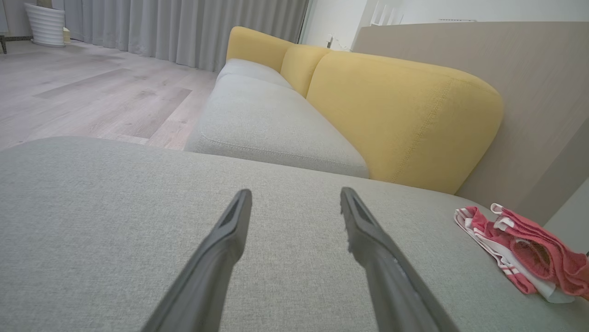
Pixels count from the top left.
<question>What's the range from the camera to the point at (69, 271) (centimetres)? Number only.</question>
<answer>18</answer>
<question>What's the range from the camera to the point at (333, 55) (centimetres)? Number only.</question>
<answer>138</answer>
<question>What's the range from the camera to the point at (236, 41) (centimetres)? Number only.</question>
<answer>251</answer>
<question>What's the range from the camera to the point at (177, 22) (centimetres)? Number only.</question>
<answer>298</answer>
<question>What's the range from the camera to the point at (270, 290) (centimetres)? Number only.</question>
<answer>21</answer>
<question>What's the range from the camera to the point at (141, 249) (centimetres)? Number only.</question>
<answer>21</answer>
